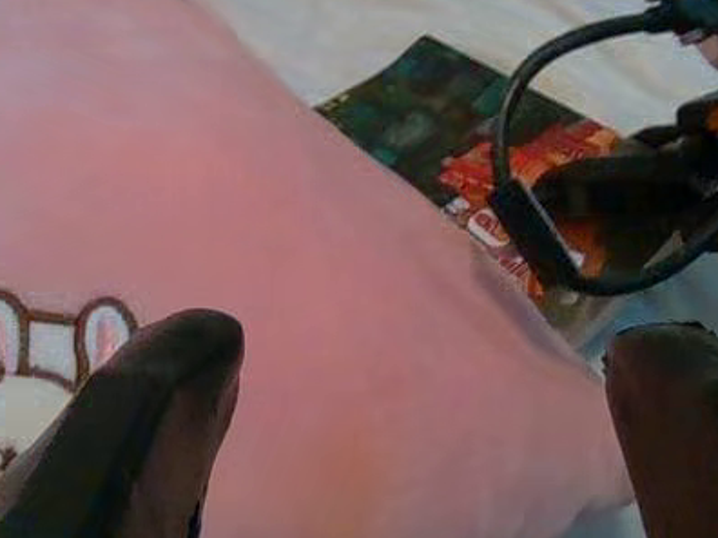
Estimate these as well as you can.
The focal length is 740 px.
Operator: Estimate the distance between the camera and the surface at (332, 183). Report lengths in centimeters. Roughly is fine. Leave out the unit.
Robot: 24
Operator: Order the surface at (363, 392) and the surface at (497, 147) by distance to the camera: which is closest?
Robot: surface at (363, 392)
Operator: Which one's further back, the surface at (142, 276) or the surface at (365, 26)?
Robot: surface at (365, 26)
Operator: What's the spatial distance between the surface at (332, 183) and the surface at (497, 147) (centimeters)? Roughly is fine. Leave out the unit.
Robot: 5
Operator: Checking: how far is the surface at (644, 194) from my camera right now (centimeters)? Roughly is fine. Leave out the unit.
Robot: 28
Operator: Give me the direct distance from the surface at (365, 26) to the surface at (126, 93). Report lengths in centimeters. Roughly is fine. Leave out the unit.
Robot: 28
